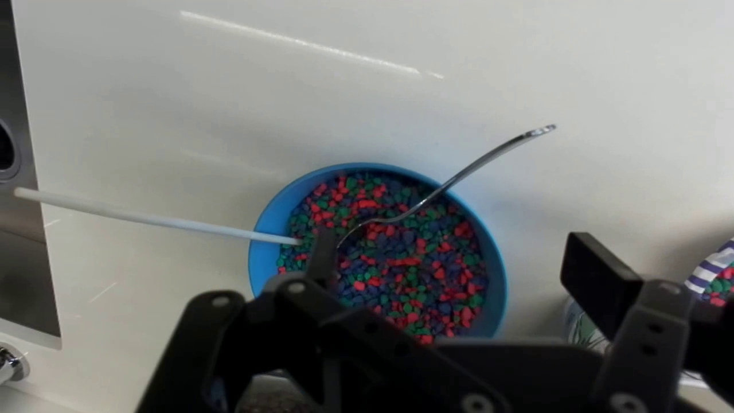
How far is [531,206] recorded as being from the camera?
11.79 inches

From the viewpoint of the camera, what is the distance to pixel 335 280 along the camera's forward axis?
0.144 metres

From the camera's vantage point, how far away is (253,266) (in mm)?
293

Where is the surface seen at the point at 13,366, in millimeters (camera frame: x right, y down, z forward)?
(-414, 184, 489)

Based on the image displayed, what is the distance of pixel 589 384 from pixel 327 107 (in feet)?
0.838

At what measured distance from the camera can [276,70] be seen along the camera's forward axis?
0.985ft

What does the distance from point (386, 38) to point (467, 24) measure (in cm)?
5.2

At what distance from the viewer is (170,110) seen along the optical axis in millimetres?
329

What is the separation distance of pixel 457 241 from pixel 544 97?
108mm

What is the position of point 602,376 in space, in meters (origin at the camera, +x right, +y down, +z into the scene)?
(0.041, 0.030, 0.075)

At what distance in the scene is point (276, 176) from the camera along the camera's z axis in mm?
332

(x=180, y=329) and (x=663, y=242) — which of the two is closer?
(x=180, y=329)

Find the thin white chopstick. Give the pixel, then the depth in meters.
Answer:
[155, 219], 0.370 meters

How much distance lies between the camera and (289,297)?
111mm

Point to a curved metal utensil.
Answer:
(487, 157)

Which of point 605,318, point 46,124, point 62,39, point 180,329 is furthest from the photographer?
point 46,124

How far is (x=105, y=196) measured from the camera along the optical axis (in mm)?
376

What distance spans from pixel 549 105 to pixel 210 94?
241mm

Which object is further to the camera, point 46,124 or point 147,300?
point 147,300
